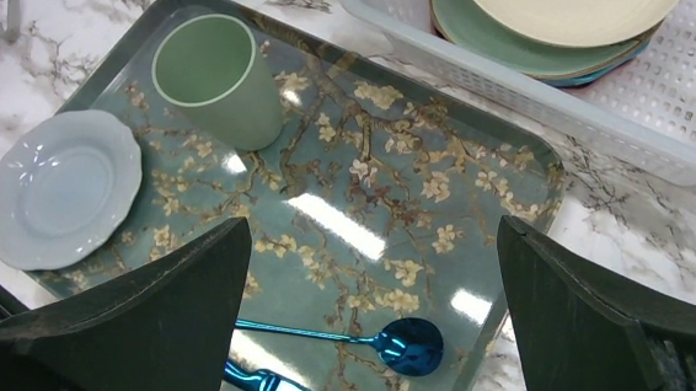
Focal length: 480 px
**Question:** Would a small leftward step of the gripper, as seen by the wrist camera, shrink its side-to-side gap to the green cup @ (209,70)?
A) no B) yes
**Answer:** B

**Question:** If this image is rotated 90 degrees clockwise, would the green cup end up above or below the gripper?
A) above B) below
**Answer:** A

